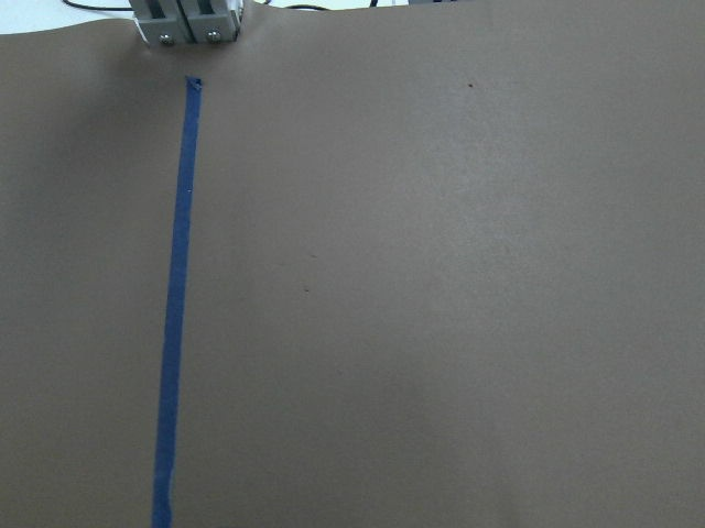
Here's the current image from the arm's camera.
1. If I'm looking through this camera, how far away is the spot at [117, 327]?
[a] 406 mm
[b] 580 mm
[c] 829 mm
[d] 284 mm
d
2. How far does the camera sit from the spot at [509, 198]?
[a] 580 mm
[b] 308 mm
b
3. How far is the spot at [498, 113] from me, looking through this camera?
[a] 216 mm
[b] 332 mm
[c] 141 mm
b
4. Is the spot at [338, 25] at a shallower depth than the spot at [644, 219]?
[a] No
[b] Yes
a
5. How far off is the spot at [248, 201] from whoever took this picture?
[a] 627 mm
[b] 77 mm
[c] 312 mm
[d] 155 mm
c
